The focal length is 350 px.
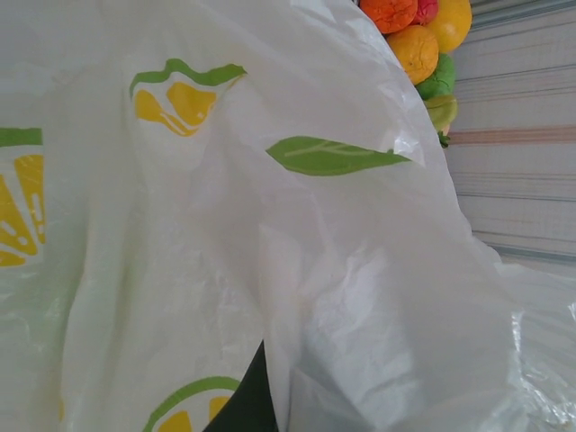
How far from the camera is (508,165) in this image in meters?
0.679

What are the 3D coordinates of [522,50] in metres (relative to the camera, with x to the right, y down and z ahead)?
(0.446, -0.305, 0.649)

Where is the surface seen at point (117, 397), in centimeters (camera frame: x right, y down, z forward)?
(-10.8, 11.8, 22.4)

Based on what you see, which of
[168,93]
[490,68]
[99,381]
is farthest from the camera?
[490,68]

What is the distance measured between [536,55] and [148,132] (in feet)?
2.363

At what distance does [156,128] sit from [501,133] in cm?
68.3

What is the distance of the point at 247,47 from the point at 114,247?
0.540 ft

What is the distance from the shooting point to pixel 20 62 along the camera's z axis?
197 millimetres

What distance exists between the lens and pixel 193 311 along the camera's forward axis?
0.817ft

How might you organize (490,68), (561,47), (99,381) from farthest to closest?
(490,68), (561,47), (99,381)

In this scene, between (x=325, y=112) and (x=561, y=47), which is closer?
(x=325, y=112)

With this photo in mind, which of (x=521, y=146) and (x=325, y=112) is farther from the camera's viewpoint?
(x=521, y=146)

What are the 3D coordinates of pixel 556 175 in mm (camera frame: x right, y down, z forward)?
(498, -69, 634)

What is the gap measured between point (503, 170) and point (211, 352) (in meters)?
0.679

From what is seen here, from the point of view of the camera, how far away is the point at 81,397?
0.212 meters

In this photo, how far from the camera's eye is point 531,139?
652 millimetres

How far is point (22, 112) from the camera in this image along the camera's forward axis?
200 mm

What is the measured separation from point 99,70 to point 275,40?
0.119 meters

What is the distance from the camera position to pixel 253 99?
25.6 centimetres

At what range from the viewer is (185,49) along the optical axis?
0.252 meters

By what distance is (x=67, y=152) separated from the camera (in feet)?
0.719

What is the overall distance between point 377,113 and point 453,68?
307 millimetres

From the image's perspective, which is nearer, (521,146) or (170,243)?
(170,243)
